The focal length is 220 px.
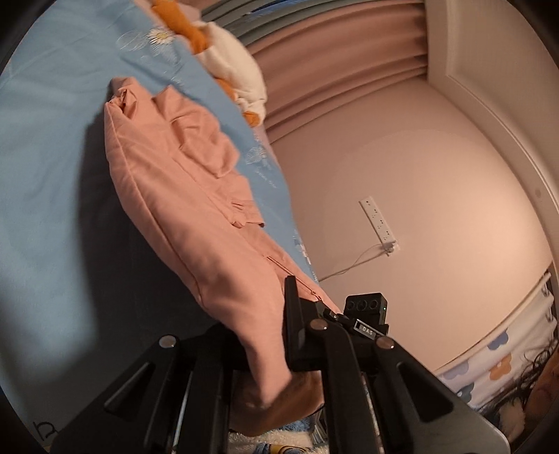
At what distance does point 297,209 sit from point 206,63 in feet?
3.45

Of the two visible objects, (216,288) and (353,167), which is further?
(353,167)

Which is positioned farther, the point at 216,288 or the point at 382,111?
the point at 382,111

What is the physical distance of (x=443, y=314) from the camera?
35.27 inches

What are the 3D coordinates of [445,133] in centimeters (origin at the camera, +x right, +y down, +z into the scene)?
(120.2, -69.5, 108.9)

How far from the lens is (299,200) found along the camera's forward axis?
1.43m

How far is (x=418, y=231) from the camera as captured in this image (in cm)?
107.4

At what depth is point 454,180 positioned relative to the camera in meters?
1.03

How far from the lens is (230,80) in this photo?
0.61 meters

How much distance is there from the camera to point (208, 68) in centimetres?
53.2

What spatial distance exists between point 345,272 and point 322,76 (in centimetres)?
133.5

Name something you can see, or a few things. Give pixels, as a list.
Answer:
- salmon-pink cotton jacket [182,196]
- light-blue flowered bedsheet [45,175]

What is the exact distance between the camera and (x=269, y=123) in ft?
4.86

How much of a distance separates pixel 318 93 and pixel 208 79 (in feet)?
3.88

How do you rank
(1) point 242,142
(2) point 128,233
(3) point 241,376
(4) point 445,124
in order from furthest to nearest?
(4) point 445,124 → (1) point 242,142 → (2) point 128,233 → (3) point 241,376

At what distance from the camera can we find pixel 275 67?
1095 mm

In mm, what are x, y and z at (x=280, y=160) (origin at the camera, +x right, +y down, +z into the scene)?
(14, -527, 1568)

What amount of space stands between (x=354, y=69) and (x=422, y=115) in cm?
60.9
